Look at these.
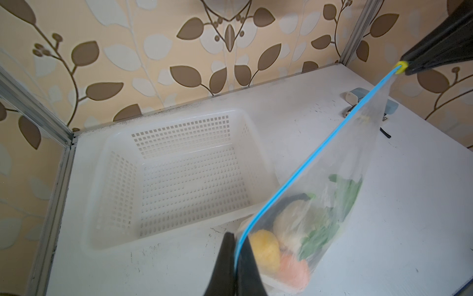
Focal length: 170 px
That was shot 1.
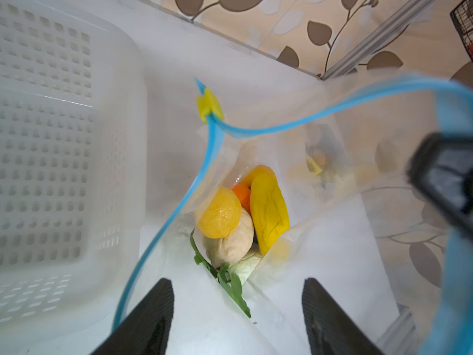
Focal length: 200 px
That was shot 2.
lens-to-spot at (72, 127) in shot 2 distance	251mm
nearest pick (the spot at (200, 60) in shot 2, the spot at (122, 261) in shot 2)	the spot at (122, 261) in shot 2
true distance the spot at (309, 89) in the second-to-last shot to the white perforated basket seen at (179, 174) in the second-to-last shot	584mm
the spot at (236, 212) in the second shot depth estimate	228mm
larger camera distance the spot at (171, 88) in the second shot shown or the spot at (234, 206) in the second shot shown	the spot at (171, 88) in the second shot shown
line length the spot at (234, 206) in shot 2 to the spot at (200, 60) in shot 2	328mm
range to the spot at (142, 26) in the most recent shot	363mm
